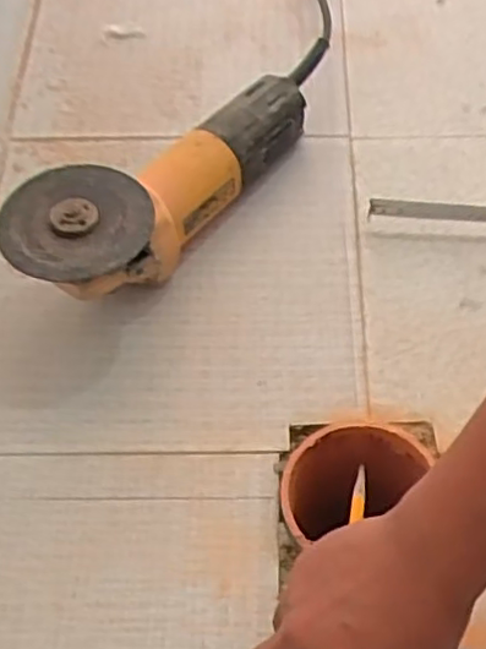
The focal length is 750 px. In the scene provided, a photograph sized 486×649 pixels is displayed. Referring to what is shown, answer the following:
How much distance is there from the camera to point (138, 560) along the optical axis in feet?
1.578

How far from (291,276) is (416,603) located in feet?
1.012

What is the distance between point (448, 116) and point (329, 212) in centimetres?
15.7

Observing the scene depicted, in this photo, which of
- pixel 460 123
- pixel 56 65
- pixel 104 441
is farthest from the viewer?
pixel 56 65

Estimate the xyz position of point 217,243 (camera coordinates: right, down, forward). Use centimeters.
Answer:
(-2.0, -6.5, 61.4)

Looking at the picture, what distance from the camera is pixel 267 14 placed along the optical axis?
76.9 cm

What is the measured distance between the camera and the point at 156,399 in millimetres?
541

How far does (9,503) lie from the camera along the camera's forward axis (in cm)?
50.9

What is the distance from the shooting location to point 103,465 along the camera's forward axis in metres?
0.519

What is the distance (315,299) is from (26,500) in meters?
0.255

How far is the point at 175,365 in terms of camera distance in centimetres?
55.6

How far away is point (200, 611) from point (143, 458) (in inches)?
4.43

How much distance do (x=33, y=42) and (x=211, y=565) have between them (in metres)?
0.557

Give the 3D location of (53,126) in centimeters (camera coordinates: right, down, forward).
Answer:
(-17.0, -17.8, 70.6)

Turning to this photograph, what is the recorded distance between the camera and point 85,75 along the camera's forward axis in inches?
29.25

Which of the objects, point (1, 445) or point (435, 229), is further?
point (435, 229)

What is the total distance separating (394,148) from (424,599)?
1.417 feet

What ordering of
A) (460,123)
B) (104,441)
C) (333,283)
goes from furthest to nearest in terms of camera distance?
1. (460,123)
2. (333,283)
3. (104,441)

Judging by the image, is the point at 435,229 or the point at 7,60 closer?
the point at 435,229

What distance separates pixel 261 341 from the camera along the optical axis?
567mm

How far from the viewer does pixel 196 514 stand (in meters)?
0.497

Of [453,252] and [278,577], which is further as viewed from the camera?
[453,252]

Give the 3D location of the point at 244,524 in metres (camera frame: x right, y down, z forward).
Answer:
(0.001, 0.133, 0.491)
